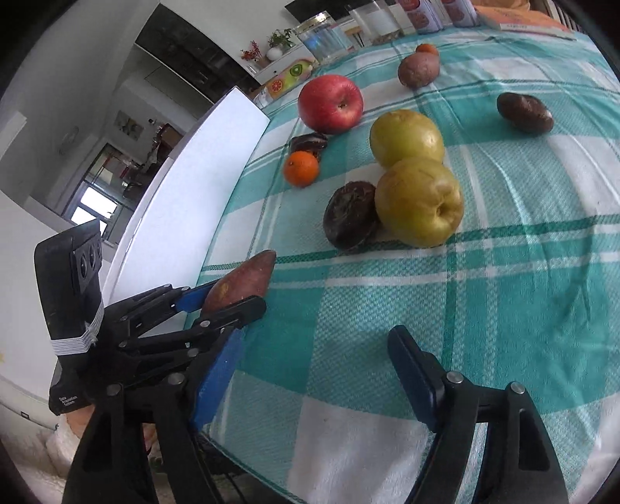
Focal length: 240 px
The spot at pixel (x=278, y=103) is at a depth of 42.1 cm.
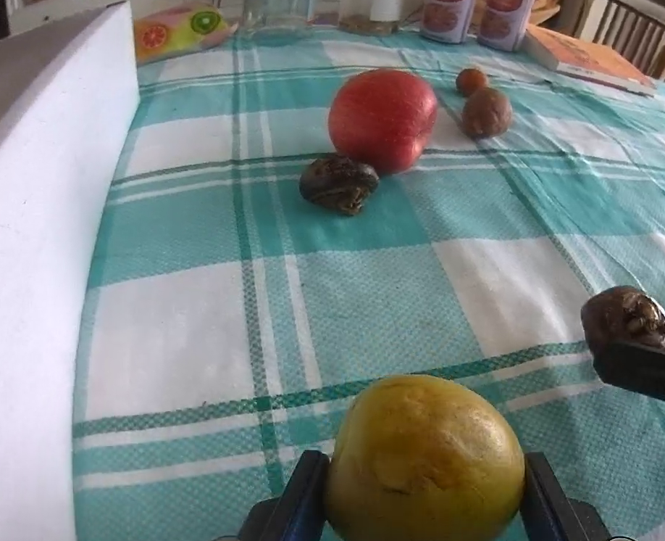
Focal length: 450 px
The spot at pixel (x=109, y=378) is at a depth of 17.5 cm.
